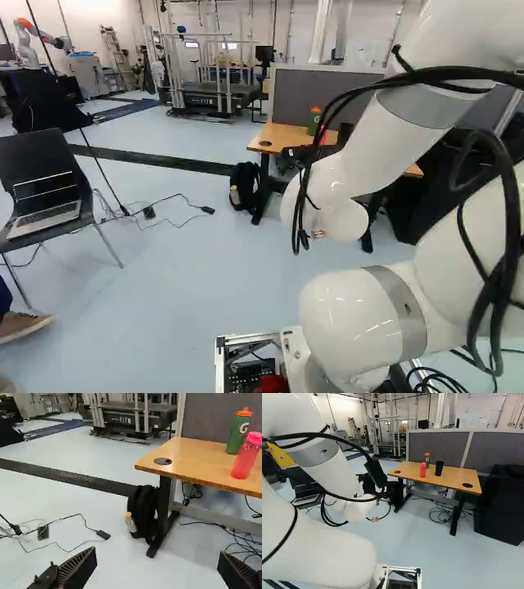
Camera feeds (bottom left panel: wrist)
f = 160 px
Depth reading at the green bottle at x=239, y=433? Reply in plain English.
The camera's distance to the green bottle at x=239, y=433 comes out to 79.4 cm.

Depth reading at the pink bottle at x=248, y=455? Reply in plain English.
The camera's distance to the pink bottle at x=248, y=455 comes out to 56.1 cm.

Depth reading at the spot at x=135, y=444? Reply in plain English.
The camera's distance to the spot at x=135, y=444 comes out to 349.8 cm.

